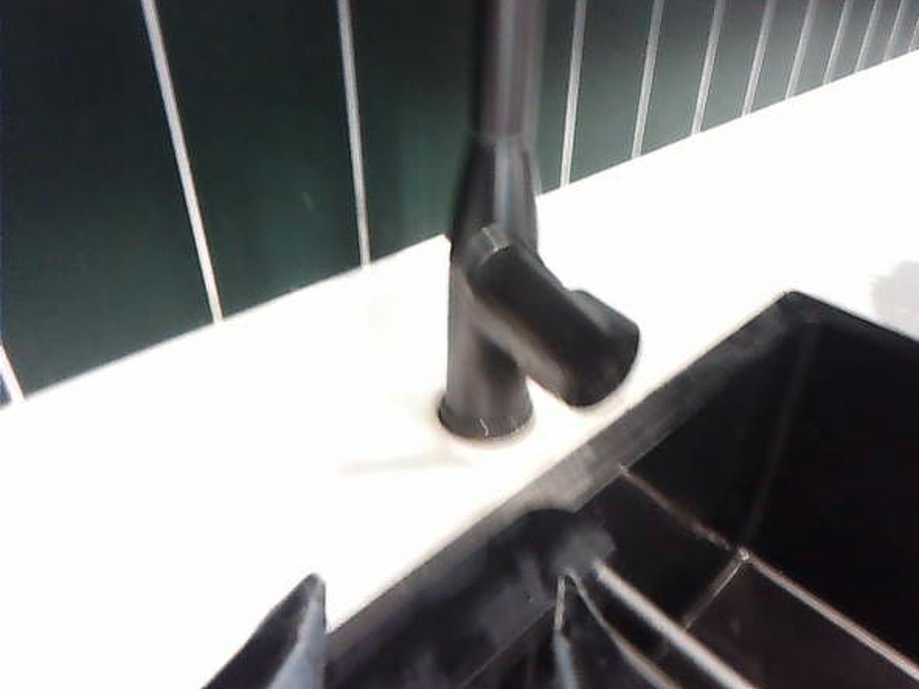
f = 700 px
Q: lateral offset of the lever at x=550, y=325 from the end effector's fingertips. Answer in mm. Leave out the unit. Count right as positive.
22
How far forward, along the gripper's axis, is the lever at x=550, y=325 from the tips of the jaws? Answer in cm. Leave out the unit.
16.0
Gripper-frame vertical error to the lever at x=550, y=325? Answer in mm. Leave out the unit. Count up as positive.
-48
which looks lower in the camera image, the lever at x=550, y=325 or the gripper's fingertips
the gripper's fingertips
